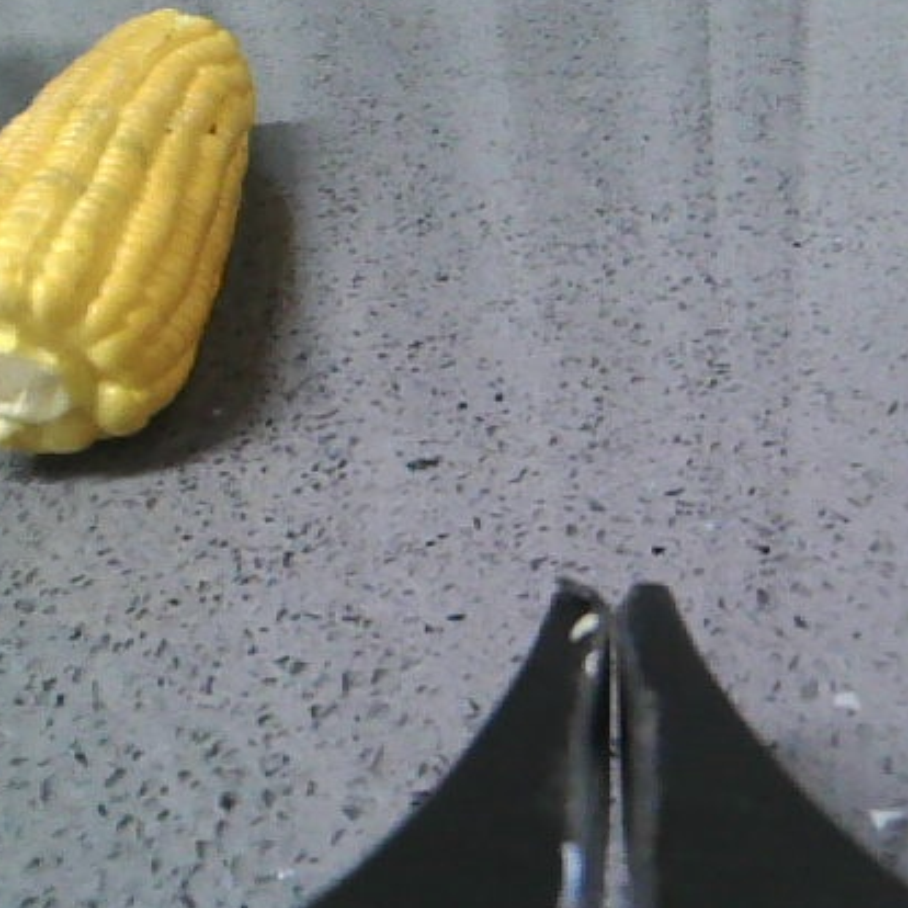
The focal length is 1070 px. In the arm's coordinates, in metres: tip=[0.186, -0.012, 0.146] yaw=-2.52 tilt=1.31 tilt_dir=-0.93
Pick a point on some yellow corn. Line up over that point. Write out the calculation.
Yellow corn: at (60, 284)
Where the gripper would land: (642, 851)
Offset right in the image ≈ -0.092 m
Offset up in the image ≈ 0.083 m
Image right, in the arm's axes = (cos(yaw), sin(yaw)) = (cos(-2.52), sin(-2.52)) = (-0.813, -0.582)
Image up, in the arm's axes = (-sin(yaw), cos(yaw)) = (0.582, -0.813)
Move = offset right · image right + offset up · image up = -0.092 · (-0.813, -0.582) + 0.083 · (0.582, -0.813) = (0.123, -0.014) m
Goal = tip + move = (0.186, -0.012) + (0.123, -0.014) = (0.309, -0.026) m
Length of the move = √(0.123² + (-0.014)²) = 0.124 m
Lined up already (within 0.02 m)? 0.124 ≥ 0.02, so no
